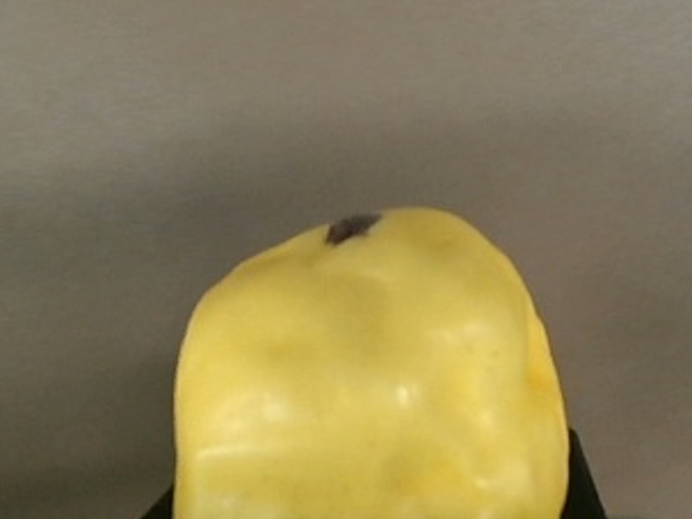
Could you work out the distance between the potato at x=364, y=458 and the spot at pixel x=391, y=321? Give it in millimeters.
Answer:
18
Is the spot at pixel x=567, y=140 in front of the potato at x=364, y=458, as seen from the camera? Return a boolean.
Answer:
False
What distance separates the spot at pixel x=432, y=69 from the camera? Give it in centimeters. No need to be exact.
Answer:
24
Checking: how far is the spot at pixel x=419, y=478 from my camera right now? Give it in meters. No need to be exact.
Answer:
0.11
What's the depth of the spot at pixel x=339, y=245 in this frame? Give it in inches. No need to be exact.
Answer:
5
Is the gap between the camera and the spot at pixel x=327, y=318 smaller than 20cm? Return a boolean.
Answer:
True
